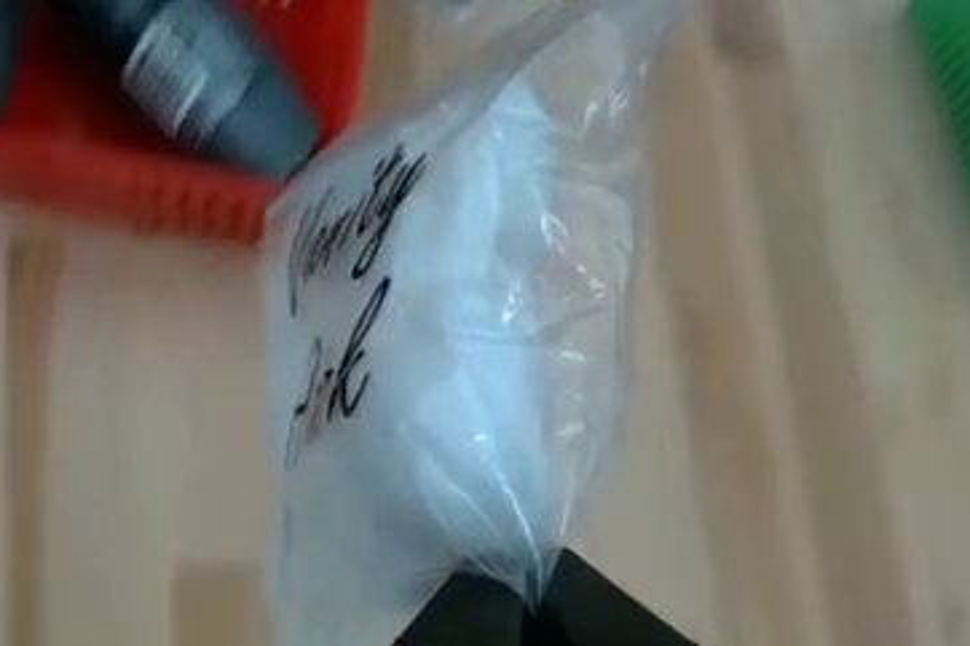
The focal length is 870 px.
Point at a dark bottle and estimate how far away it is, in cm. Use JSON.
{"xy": [207, 81], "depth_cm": 23.3}
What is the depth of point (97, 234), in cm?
26.5
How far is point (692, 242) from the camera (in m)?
0.331
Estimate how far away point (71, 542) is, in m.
0.242
